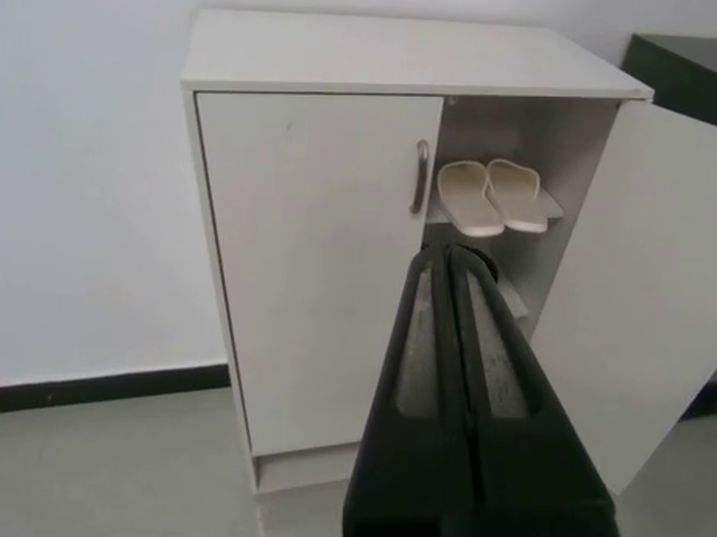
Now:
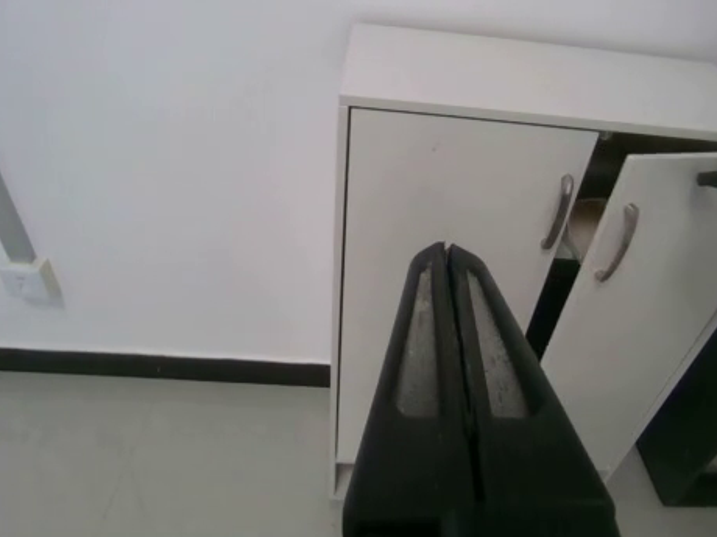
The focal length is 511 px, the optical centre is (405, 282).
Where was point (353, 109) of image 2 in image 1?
[198, 94]
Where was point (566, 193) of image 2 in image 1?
[424, 158]
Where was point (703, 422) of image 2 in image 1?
hidden
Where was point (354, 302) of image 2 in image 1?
[238, 291]
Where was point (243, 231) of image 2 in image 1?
[119, 236]
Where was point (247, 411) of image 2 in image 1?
[155, 424]
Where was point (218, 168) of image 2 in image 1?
[79, 173]
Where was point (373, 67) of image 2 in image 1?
[218, 51]
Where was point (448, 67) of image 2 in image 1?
[297, 46]
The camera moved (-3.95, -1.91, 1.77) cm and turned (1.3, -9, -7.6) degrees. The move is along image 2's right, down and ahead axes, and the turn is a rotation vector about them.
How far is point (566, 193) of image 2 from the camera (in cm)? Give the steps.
Match in image 1: (424, 158)
Lens distortion: small
Without the rotation = (424, 158) rotated by (-1.3, 9, 7.6) degrees = (521, 177)
Disparity in x = 521 - 566 = -45 px
Pixels from centre = 521 - 405 = 116 px
Depth = (focal length * move right - pixels from centre * move ahead) / disparity = (511 * (-3.95) - 116 * 1.77) / (-45) = (-2018.45 - 205.32) / (-45) = -2223.77 / (-45) = 49.4 cm
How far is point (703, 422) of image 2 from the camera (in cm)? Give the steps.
Match in image 1: hidden, so can't triangulate
Depth ~ 85.9 cm
